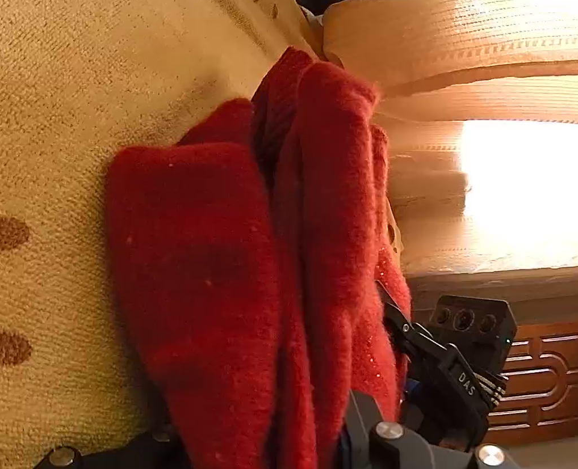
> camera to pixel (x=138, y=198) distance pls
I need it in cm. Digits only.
9
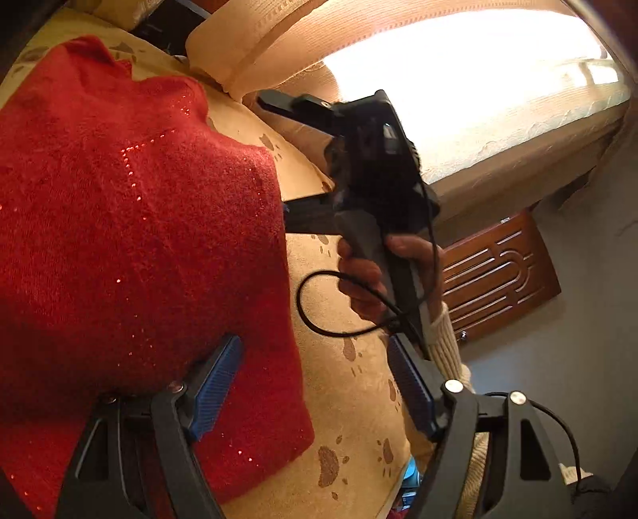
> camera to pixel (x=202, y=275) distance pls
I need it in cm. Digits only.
10
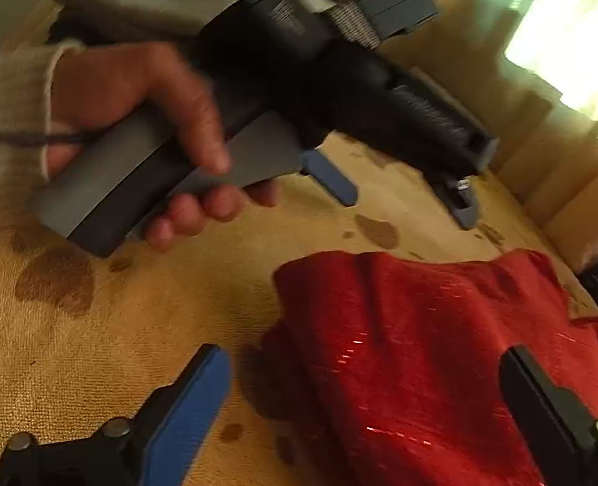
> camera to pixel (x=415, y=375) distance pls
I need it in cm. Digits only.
15
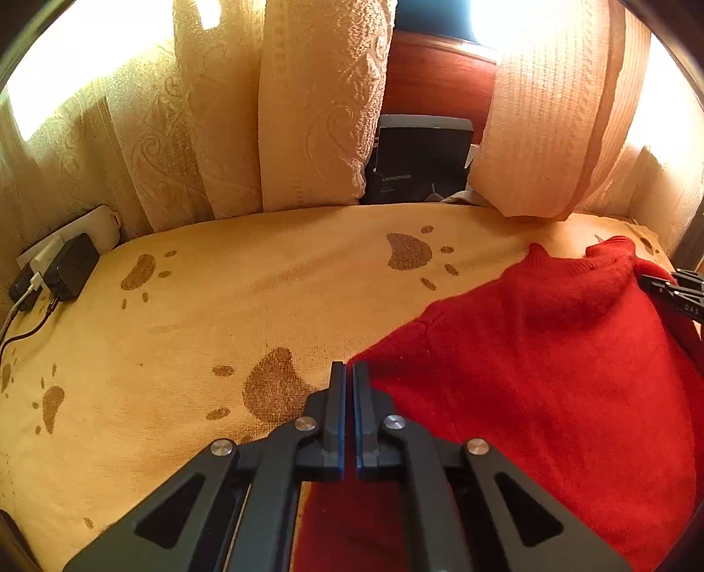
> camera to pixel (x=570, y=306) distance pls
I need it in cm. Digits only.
13
